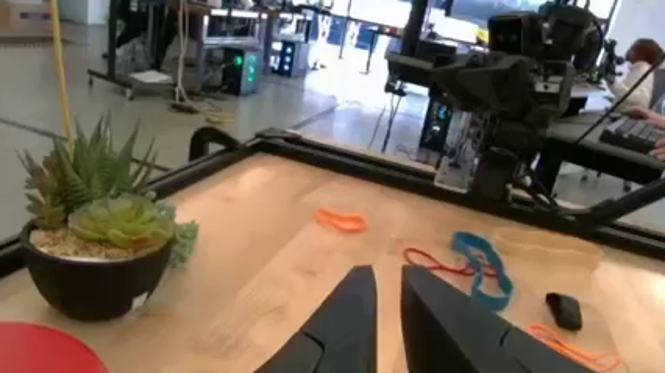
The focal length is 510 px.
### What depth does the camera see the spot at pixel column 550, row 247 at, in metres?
0.643 m

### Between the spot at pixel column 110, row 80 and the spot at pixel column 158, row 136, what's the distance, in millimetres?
1260 mm

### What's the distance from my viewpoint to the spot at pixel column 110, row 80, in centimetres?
417.5 cm

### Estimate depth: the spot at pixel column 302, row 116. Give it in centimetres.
418.5 cm

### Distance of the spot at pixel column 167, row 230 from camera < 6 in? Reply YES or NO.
NO

